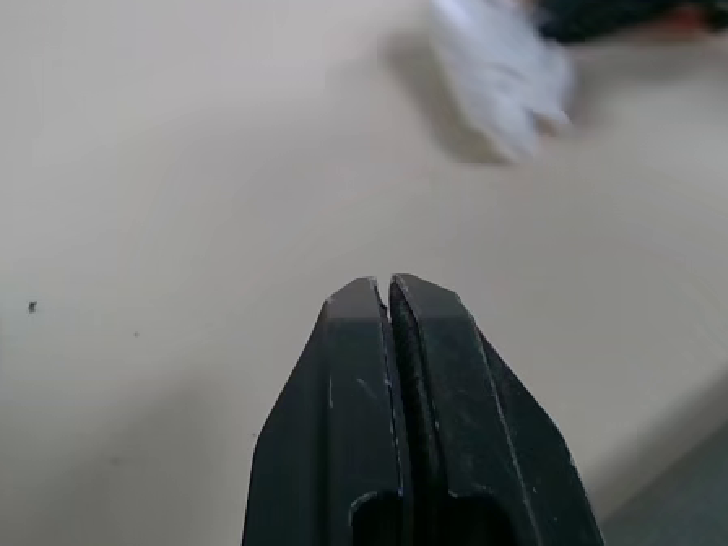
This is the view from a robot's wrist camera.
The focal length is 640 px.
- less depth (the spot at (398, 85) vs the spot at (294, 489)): the spot at (294, 489)
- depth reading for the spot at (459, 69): 265 millimetres
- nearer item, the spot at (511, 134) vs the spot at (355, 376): the spot at (355, 376)
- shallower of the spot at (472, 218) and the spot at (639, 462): the spot at (639, 462)
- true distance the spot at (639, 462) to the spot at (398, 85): 178 millimetres
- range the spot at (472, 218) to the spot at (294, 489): 178 millimetres
